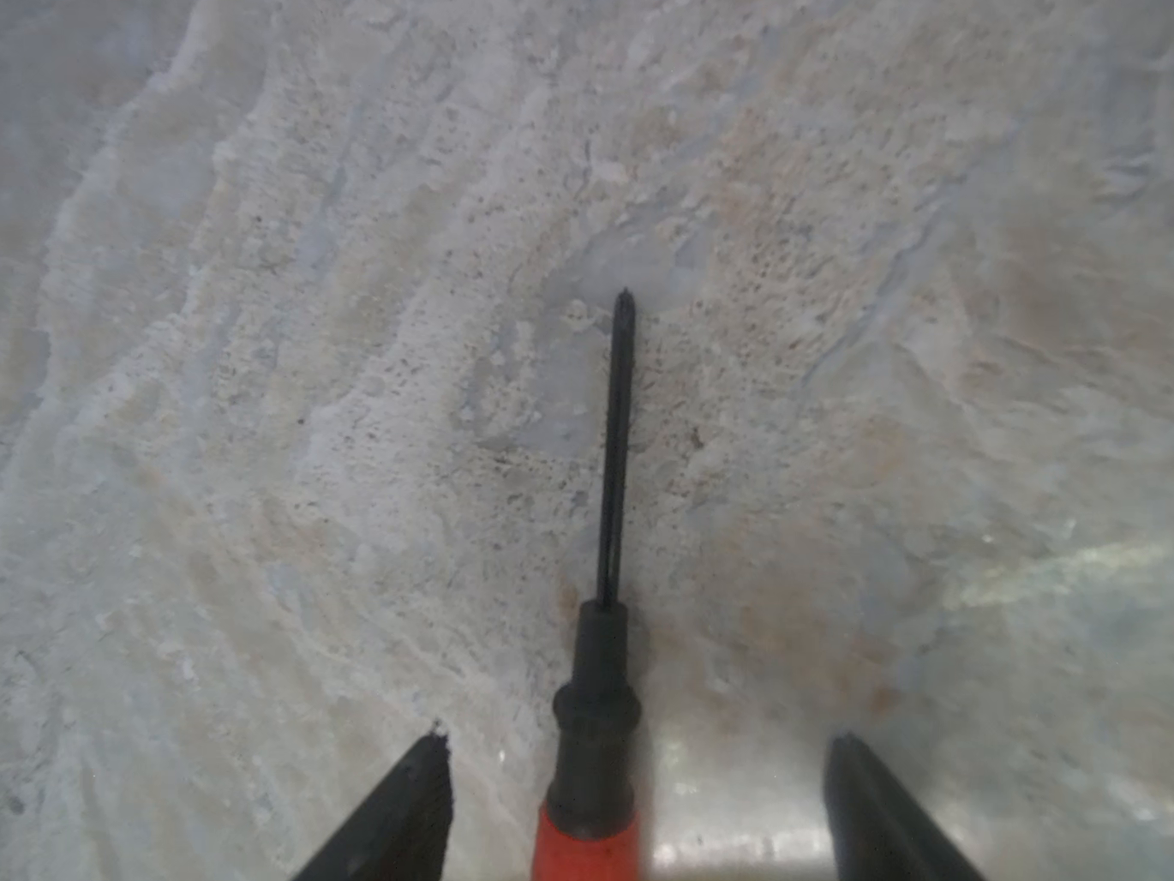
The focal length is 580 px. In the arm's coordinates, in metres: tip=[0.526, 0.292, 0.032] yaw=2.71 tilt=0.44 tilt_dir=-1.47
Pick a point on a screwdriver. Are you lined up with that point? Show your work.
Screwdriver: pixel (584, 860)
Where the gripper would land: (655, 720)
Offset right in the picture ≈ -0.010 m
Offset up in the picture ≈ -0.019 m
Picture right, in the arm's axes = (cos(yaw), sin(yaw)) = (cos(2.71), sin(2.71)) = (-0.908, 0.418)
Picture up, in the arm's axes = (-sin(yaw), cos(yaw)) = (-0.418, -0.908)
Move = offset right × picture right + offset up × picture up = -0.010 × (-0.908, 0.418) + (-0.019) × (-0.418, -0.908) = (0.017, 0.013) m
New position = tip + move = (0.526, 0.292) + (0.017, 0.013) = (0.543, 0.305) m
Distance to move = √(0.017² + 0.013²) = 0.021 m
Lined up (within 0.02 m)? 0.021 ≥ 0.02, so no
